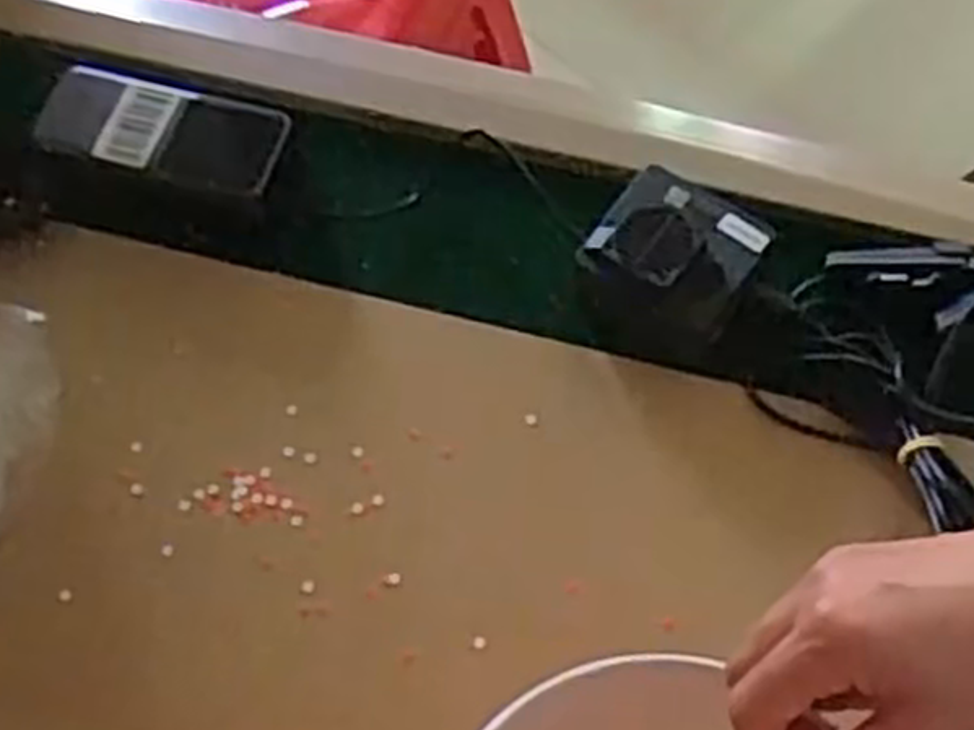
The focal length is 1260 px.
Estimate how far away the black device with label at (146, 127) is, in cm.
65.5
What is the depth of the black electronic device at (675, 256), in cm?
63.4
